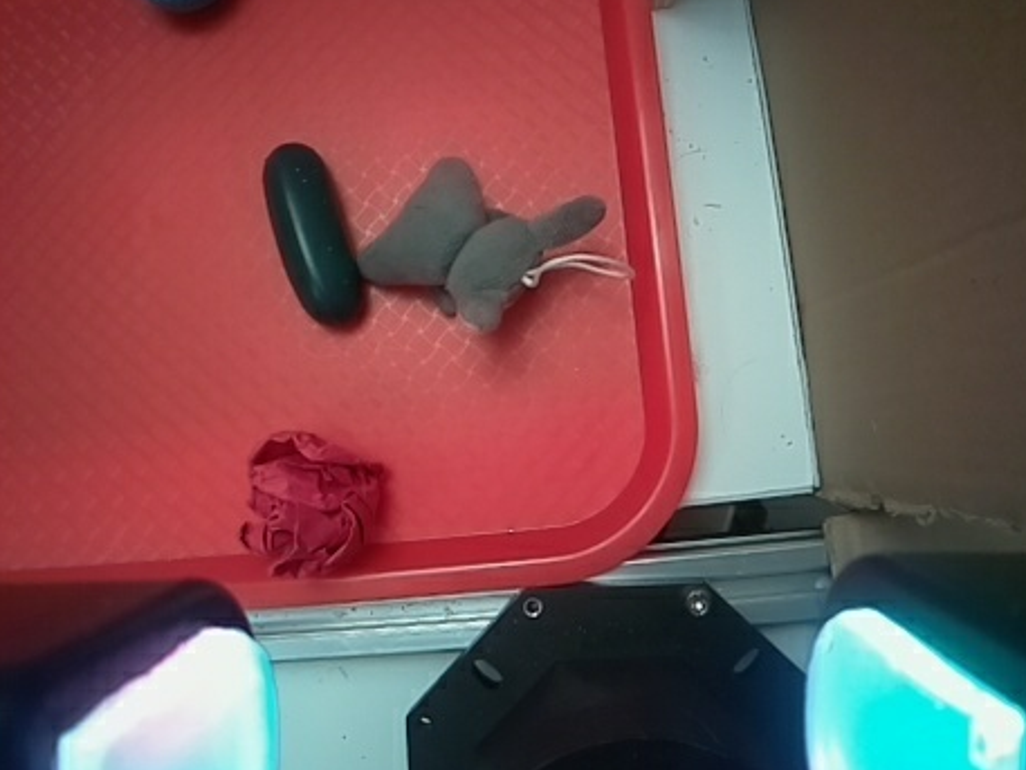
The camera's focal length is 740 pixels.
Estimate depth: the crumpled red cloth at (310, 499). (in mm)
257 millimetres
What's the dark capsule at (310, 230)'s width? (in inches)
1.0 inches
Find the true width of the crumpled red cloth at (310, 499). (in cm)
4.6 centimetres
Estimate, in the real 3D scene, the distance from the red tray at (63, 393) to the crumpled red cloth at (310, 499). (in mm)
123 millimetres
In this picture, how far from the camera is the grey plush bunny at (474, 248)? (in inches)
10.2 inches
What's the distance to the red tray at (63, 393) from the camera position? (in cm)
29.3 centimetres
